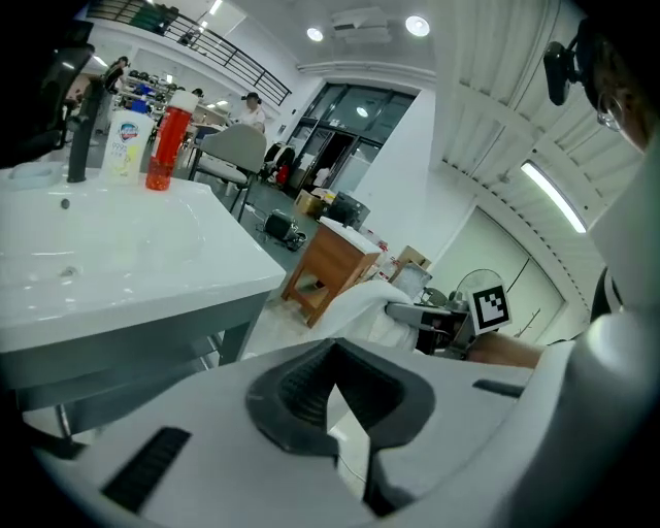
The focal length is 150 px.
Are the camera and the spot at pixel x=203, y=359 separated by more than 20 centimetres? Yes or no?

yes

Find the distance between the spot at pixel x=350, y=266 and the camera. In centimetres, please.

101.2 centimetres

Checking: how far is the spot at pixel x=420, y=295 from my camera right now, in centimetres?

280.1 centimetres

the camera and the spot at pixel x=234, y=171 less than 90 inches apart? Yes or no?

yes

